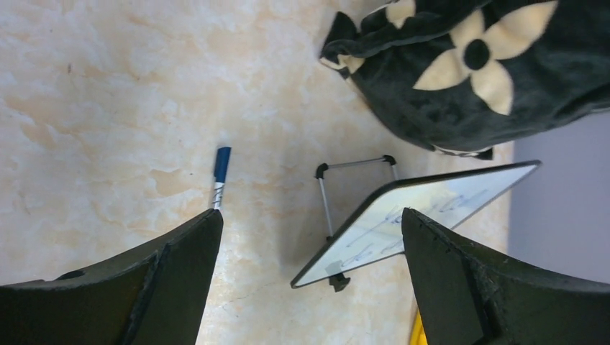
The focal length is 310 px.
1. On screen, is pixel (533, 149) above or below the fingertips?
above
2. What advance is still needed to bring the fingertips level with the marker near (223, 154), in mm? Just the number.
162
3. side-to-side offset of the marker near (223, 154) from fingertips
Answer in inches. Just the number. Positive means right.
-3.9
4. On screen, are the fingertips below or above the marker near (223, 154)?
below
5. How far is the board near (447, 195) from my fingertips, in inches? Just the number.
8.9
